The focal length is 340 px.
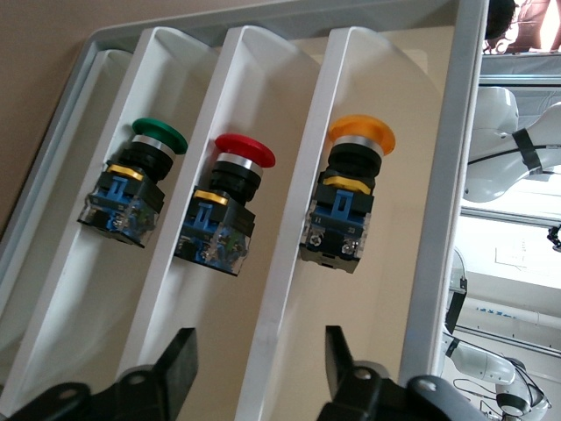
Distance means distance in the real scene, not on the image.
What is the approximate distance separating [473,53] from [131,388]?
186mm

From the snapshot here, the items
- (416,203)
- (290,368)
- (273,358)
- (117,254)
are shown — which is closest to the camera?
(273,358)

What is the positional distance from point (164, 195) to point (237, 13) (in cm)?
12.4

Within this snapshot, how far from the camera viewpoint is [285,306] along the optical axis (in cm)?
16.8

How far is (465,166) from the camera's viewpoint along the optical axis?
13.8 cm

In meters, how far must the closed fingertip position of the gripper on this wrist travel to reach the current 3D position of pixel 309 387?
0.043

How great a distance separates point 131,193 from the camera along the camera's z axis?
0.199m

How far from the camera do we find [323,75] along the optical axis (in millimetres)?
183

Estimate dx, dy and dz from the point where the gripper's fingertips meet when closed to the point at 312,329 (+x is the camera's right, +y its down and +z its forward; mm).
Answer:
(27, 2, 24)

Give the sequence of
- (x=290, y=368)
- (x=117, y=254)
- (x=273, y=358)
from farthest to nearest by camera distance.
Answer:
(x=117, y=254) → (x=290, y=368) → (x=273, y=358)

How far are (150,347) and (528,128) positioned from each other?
643mm

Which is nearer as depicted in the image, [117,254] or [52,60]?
[117,254]

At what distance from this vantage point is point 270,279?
0.528ft

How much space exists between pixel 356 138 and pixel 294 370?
0.413 feet

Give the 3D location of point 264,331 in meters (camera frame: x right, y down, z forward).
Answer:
(-0.009, 0.054, 0.156)

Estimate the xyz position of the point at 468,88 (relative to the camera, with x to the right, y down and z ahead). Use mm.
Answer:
(78, -53, 142)

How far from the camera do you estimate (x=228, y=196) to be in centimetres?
18.4

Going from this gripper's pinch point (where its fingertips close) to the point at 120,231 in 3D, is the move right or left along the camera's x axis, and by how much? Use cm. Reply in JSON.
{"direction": "left", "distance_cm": 8.4}

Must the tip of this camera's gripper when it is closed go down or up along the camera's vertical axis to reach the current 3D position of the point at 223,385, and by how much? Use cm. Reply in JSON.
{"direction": "down", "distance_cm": 4.1}

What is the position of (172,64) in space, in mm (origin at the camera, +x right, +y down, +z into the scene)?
(-80, -108, 244)

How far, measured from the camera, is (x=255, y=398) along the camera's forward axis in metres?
0.149

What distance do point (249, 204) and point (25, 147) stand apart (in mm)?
175

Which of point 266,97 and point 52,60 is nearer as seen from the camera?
point 266,97

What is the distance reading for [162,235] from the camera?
0.596ft

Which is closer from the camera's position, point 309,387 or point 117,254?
point 309,387

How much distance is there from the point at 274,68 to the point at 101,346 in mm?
216

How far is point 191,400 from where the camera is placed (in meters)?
0.200
